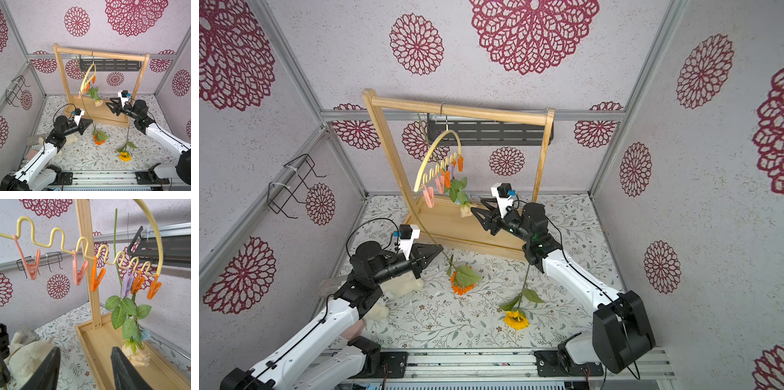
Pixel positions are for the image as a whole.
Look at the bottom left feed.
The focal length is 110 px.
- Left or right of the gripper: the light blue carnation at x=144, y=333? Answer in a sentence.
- The answer is right.
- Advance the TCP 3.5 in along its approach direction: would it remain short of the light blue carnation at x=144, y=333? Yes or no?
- Yes.
